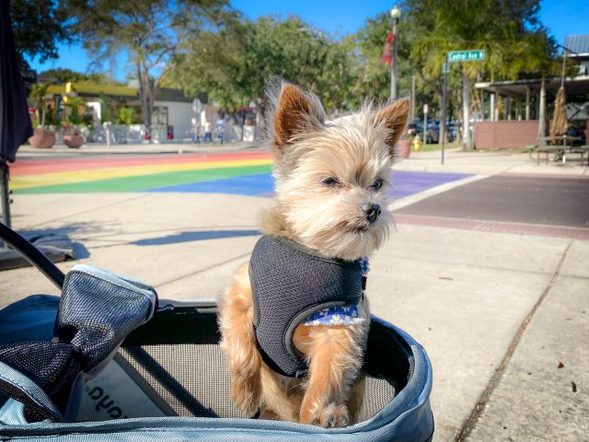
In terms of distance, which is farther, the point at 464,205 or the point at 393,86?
the point at 393,86

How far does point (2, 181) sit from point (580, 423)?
16.9 feet

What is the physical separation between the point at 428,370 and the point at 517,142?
29.7 m

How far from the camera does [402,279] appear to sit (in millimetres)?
4980

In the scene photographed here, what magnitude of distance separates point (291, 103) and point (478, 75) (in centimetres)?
3205

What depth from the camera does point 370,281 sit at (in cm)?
492

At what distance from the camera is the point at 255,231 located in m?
6.97

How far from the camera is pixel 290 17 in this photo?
5122 cm

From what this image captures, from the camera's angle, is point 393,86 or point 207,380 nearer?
point 207,380

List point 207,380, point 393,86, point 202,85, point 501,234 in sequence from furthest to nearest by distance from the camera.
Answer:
point 202,85 > point 393,86 > point 501,234 > point 207,380

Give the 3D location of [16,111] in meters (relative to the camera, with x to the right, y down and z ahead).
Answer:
(-2.50, -0.98, 4.74)

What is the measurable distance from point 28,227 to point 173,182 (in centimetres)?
609

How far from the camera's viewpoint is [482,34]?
1085 inches

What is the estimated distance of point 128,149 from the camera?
32594 mm

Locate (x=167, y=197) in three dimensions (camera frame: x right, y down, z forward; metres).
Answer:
(-2.41, -0.45, 10.04)

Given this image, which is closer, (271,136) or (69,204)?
(271,136)

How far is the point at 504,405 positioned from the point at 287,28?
50774mm

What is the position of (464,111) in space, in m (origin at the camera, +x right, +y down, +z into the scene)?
(9.69, -6.23, 30.08)

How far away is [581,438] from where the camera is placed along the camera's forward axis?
240 cm

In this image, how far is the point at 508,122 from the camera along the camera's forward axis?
28.5 metres

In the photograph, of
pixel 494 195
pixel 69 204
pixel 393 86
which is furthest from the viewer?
pixel 393 86

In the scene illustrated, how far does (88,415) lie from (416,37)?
108 feet

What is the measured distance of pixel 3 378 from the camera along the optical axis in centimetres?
111
